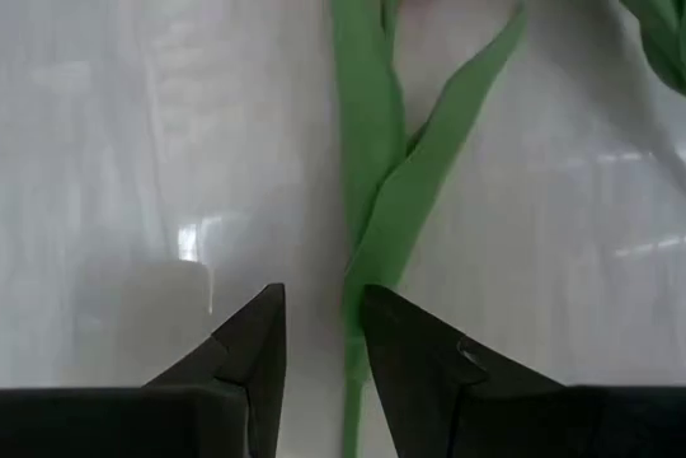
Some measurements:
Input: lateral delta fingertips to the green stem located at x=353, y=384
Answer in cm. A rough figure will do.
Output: Estimate: 1 centimetre to the right.
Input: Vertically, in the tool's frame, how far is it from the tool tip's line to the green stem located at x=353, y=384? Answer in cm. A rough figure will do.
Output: 3 centimetres down in the tool frame.
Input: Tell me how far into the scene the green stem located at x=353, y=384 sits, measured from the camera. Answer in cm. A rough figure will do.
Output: About 12 centimetres.
